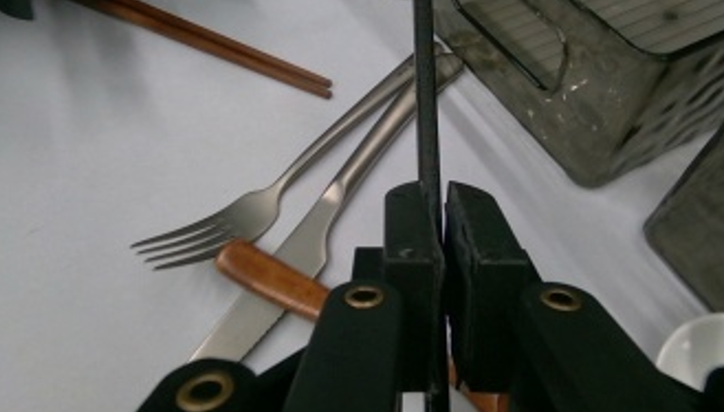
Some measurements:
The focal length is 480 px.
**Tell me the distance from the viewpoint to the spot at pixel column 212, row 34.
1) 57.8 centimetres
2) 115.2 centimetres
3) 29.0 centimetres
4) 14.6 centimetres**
3

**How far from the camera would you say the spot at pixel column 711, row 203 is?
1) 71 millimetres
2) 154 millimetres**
2

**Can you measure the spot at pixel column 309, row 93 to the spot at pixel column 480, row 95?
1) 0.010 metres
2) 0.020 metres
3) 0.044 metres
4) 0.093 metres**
4

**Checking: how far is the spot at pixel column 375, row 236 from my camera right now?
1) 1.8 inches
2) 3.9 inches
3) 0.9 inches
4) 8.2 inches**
4

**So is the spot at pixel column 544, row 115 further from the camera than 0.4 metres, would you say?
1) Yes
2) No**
2

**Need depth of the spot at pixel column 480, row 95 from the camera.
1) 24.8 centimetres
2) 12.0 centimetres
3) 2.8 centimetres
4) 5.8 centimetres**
1

